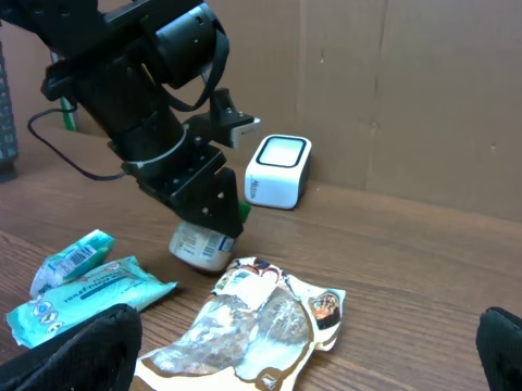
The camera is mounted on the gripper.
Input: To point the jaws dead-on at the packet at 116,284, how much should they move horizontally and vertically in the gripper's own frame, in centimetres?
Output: The sideways and vertical offset from the gripper's axis to the packet at 116,284 is 19.2 cm to the left and 15.2 cm down.
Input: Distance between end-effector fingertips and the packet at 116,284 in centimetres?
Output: Straight-line range from the fingertips to the packet at 116,284: 31.8 cm.
